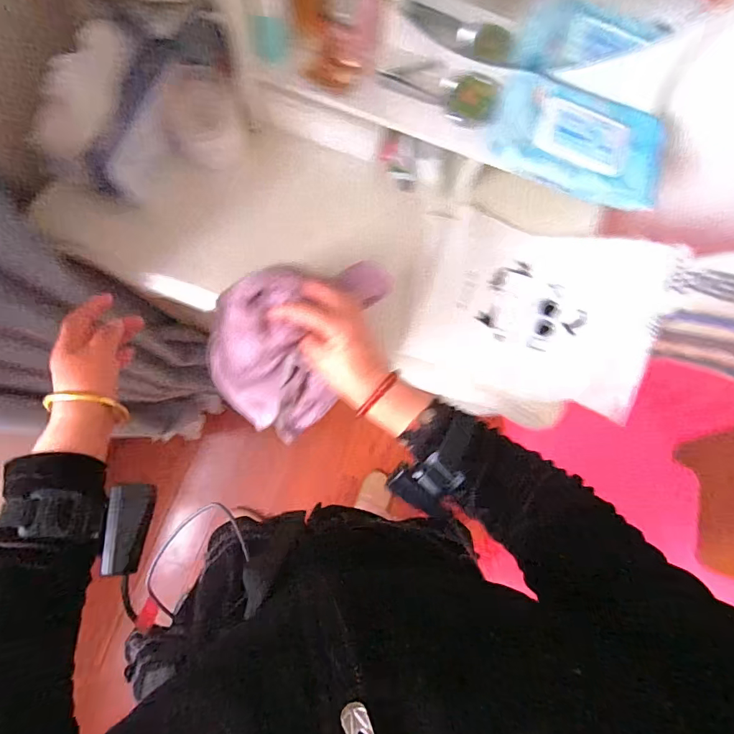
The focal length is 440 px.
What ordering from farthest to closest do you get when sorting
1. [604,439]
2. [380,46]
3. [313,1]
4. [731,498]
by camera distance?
[604,439], [731,498], [380,46], [313,1]

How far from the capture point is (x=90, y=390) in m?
0.376

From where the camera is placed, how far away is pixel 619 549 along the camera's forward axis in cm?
33.5

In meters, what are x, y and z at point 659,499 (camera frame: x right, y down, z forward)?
(0.686, 0.310, 1.038)

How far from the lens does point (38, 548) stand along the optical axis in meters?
0.311

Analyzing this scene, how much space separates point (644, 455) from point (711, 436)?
0.164 meters

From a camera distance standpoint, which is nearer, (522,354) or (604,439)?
(522,354)

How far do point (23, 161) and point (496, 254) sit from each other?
630mm

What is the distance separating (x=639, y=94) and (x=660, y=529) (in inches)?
35.97

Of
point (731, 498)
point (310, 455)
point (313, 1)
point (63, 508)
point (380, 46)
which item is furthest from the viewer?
point (310, 455)

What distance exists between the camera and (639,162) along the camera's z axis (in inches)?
20.03

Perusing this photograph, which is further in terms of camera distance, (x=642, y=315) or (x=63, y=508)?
(x=642, y=315)

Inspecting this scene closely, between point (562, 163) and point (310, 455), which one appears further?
point (310, 455)

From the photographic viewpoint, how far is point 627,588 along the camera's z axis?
31.7cm

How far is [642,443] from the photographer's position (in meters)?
1.057

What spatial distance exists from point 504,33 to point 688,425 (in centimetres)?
84.8

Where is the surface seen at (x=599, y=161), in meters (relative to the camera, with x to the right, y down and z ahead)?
(0.262, -0.231, 0.498)

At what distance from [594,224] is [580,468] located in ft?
2.406

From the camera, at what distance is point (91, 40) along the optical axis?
466 millimetres

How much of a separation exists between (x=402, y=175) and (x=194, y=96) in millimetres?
282

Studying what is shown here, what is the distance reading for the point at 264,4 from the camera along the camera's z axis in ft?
1.593

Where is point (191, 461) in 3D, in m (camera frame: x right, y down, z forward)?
(-0.542, 0.292, 1.372)

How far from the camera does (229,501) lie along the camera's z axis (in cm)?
132.4
